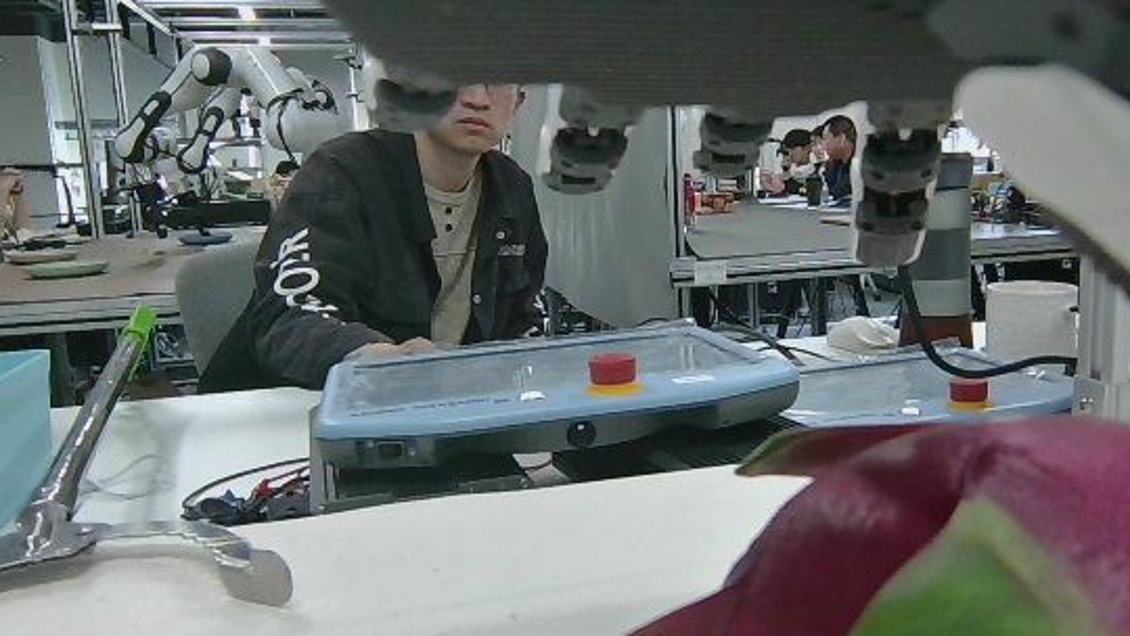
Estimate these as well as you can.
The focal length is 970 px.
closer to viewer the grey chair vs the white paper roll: The white paper roll
